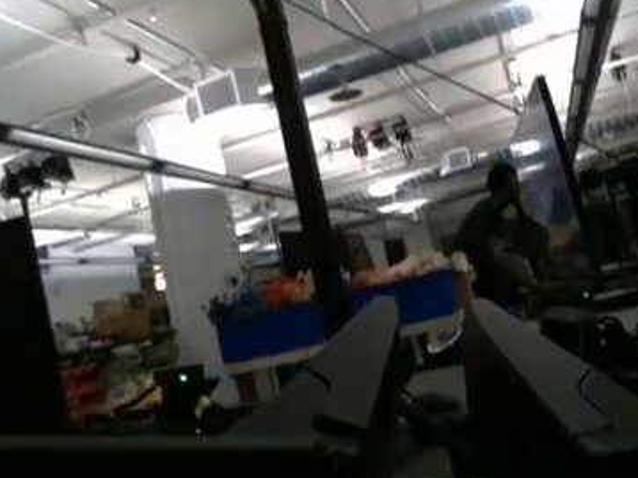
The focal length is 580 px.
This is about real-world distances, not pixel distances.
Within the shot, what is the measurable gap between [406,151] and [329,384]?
5.343m

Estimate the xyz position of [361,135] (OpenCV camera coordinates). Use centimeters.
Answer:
(40.7, -96.1, 532.2)

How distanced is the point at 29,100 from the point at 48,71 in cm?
38.7

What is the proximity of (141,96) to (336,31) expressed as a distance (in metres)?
1.609

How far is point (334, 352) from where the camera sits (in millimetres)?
80

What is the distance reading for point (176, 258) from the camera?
421.3cm

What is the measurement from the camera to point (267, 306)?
9.104 feet

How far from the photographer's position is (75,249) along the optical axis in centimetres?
515.3

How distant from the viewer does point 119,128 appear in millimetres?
4874

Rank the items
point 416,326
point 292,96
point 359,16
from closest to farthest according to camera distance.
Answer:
point 292,96 → point 416,326 → point 359,16

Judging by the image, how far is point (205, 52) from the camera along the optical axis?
421.6 centimetres

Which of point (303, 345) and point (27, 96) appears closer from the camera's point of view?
point (303, 345)

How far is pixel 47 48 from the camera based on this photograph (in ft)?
12.548

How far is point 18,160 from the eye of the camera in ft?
15.610

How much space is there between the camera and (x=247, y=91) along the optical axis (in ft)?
14.714

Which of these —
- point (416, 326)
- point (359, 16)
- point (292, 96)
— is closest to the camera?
point (292, 96)

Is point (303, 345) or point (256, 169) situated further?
point (256, 169)

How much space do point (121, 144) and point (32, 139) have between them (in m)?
0.677

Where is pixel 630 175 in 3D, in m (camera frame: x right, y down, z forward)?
(0.866, -0.178, 1.514)

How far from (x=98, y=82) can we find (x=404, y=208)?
2689 mm

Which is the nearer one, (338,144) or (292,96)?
(292,96)

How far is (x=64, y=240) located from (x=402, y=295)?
3617 mm

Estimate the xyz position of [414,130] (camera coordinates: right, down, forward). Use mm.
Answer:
(907, -1016, 5301)
